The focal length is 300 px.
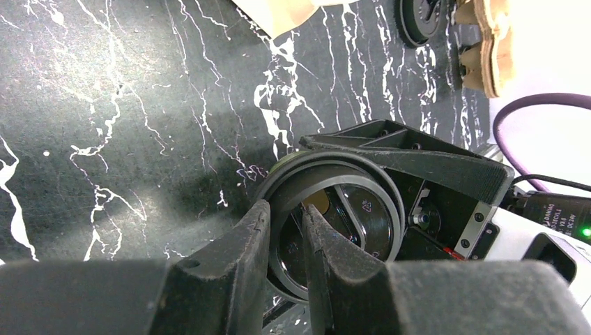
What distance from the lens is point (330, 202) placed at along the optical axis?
16.2 centimetres

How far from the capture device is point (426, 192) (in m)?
0.219

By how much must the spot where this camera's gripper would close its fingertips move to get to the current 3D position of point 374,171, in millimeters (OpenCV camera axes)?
(49, -17, 17)

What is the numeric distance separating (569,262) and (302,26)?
26.8 cm

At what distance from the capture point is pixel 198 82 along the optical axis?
0.236m

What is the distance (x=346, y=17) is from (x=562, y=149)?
55.3 centimetres

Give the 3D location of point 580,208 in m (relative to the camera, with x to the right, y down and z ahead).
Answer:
(0.198, 0.026, 0.202)

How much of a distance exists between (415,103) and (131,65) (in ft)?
1.210

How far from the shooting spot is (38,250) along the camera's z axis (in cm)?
18.5

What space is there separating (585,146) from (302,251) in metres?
0.685

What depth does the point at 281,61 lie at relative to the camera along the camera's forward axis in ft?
0.924

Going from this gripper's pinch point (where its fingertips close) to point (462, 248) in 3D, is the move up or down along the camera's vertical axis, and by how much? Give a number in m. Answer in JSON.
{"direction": "down", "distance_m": 0.035}

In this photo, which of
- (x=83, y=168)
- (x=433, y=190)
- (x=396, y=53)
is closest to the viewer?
(x=83, y=168)

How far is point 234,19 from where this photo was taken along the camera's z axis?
0.812ft

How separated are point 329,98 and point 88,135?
225 millimetres

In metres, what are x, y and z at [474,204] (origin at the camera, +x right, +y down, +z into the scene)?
(0.121, 0.022, 0.196)

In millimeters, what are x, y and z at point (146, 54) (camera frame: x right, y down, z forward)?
(-101, -81, 210)

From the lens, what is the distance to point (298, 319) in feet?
1.108

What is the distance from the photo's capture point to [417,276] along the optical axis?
0.106ft

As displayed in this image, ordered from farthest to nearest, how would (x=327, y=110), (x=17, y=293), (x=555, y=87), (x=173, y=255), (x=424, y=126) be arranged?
1. (x=555, y=87)
2. (x=424, y=126)
3. (x=327, y=110)
4. (x=173, y=255)
5. (x=17, y=293)

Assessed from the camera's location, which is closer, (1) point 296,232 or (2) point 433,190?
(1) point 296,232

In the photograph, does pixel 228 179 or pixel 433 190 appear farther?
pixel 228 179

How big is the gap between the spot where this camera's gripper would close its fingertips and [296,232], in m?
0.015

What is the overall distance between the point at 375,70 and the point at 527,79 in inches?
16.57

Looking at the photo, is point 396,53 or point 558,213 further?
point 396,53

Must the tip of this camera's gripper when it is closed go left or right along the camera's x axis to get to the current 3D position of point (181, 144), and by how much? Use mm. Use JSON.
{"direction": "left", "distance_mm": 82}

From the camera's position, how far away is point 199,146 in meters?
0.242
